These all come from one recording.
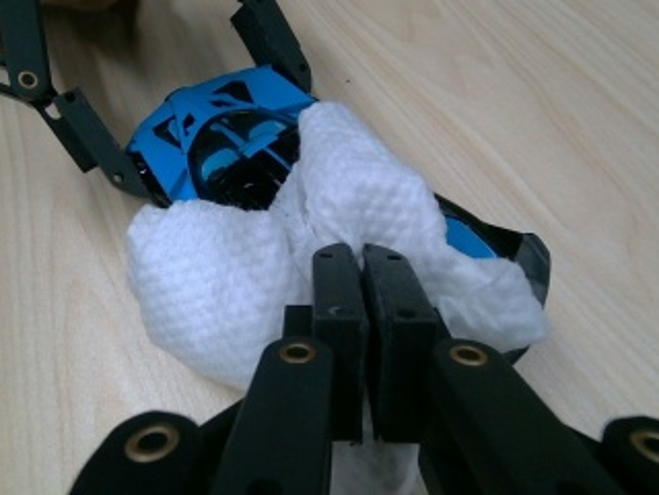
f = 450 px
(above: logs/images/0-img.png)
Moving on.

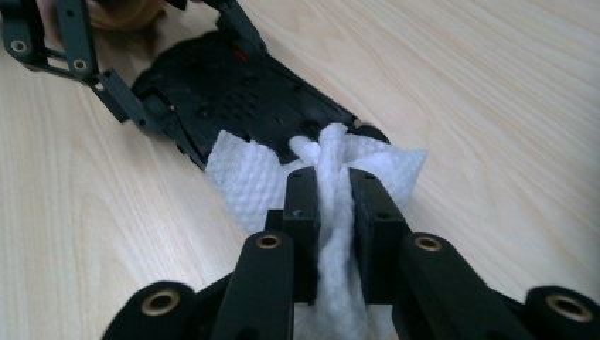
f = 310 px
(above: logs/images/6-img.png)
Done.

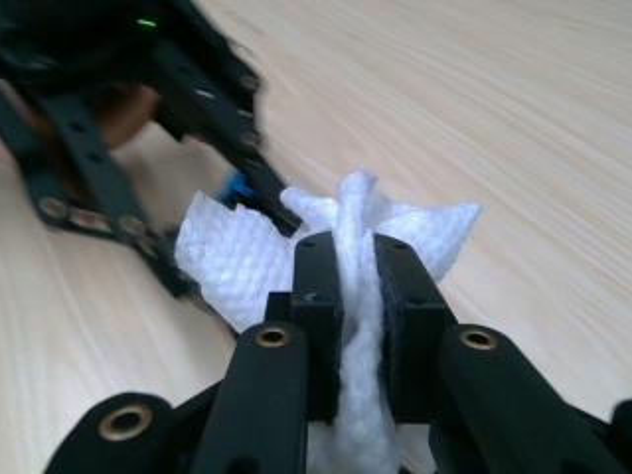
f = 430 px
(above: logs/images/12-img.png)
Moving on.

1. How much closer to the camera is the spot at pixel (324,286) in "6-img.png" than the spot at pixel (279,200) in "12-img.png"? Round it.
3 inches.
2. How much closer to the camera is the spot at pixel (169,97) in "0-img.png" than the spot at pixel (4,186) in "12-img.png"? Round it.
3 inches.
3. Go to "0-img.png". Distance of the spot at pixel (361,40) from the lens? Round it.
8 inches.
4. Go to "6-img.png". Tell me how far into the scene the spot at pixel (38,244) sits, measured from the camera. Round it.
6 inches.
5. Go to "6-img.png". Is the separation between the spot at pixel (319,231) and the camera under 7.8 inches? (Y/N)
Y.
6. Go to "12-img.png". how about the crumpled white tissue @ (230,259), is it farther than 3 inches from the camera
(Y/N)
Y.
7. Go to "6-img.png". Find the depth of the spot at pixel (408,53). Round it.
8 inches.
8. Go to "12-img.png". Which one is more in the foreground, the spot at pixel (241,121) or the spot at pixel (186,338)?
The spot at pixel (241,121).
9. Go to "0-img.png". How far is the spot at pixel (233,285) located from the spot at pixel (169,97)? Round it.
4 inches.
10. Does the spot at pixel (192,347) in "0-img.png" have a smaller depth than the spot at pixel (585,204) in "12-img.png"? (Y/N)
Y.
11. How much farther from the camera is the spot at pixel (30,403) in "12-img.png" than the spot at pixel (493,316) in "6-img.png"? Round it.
5 inches.
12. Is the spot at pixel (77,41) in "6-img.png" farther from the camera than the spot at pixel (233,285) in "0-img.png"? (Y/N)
Y.
